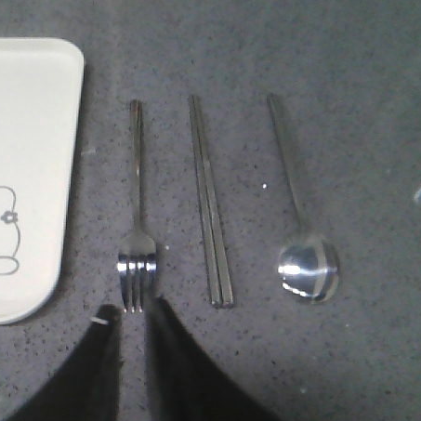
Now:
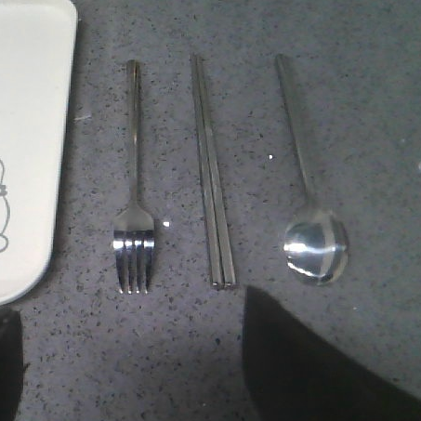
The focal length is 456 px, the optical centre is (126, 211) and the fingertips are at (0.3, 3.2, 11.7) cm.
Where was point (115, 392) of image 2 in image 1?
[119, 405]
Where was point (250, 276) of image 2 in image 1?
[247, 295]
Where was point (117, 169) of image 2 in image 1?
[121, 198]
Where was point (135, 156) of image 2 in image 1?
[137, 186]
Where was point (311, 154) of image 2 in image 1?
[303, 184]
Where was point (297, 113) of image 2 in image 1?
[289, 147]
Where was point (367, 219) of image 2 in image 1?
[357, 243]
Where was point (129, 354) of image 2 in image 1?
[133, 369]
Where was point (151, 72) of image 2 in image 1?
[153, 111]
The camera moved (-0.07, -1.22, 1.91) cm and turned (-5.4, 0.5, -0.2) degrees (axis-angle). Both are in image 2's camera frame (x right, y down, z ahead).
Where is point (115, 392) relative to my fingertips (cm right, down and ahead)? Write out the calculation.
Match in image 1: (119, 405)
Lens distortion: small
With the camera's turn undone = (119, 405) rotated by (5.4, -0.5, 0.2) degrees = (115, 356)
Disparity in y = 356 - 392 = -36 px
Pixels from centre = 356 - 211 = 145 px
Depth = (focal length * move down - pixels from centre * move ahead) / disparity = (456 * (-1.22) - 145 * 1.91) / (-36) = (-556.32 - 276.95) / (-36) = -833.27 / (-36) = 23.1 cm
Right of the camera = (x - centre x) * depth / focal length = (115 - 126) * 23.1 / 456 = -0.6 cm
Down from the camera = (y - centre y) * depth / focal length = (392 - 211) * 23.1 / 456 = 9.2 cm
From the fingertips = (right, down, depth) - fingertips = (-0.6, 9.2, 23.1) - (0.3, 3.2, 11.7) = (-0.9, 6.0, 11.4) cm
Between the fingers? no
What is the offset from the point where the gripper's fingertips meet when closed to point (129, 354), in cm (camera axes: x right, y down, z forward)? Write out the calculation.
Match in image 1: (133, 369)
Lens distortion: small
With the camera's turn undone = (133, 369) rotated by (5.4, -0.5, 0.2) degrees = (128, 322)
Disparity in y = 322 - 354 = -32 px
Pixels from centre = 322 - 211 = 111 px
Depth = (focal length * move down - pixels from centre * move ahead) / disparity = (456 * (-1.22) - 111 * 1.91) / (-32) = (-556.32 - 212.01) / (-32) = -768.33 / (-32) = 24.0 cm
Right of the camera = (x - centre x) * depth / focal length = (129 - 126) * 24.0 / 456 = 0.2 cm
Down from the camera = (y - centre y) * depth / focal length = (354 - 211) * 24.0 / 456 = 7.5 cm
From the fingertips = (right, down, depth) - fingertips = (0.2, 7.5, 24.0) - (0.3, 3.2, 11.7) = (-0.1, 4.3, 12.3) cm
Between the fingers? no
